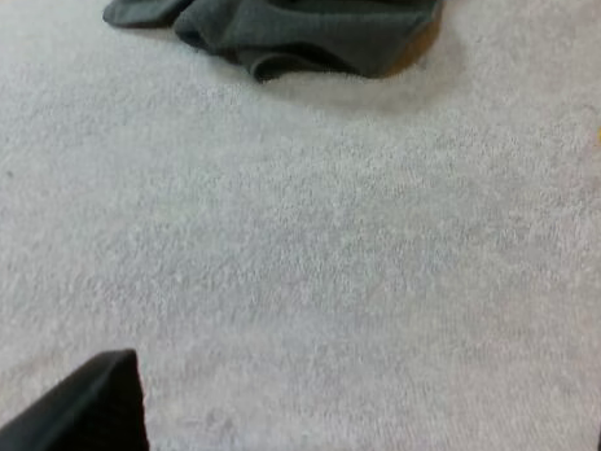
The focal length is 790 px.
(1) which is deeper the surface at 226,267 or the crumpled towel at pixel 283,8
Solution: the crumpled towel at pixel 283,8
(2) How far does the camera sit from the surface at 358,161?
Solution: 432 mm
(3) Guess how far the surface at 501,205 is from the lens.
Solution: 394 mm
(4) What's the distance between the crumpled towel at pixel 283,8 and the surface at 244,222?
Solution: 149 mm
(5) distance camera the surface at 205,416
Solution: 344 mm
(6) Tell me the distance from the camera to the surface at 244,222.
Solution: 418 mm
(7) What is the depth value of the surface at 273,130?
Solution: 461 mm
(8) Work out how far the surface at 235,92 is from the camera's viewpoint.
Solution: 489 mm
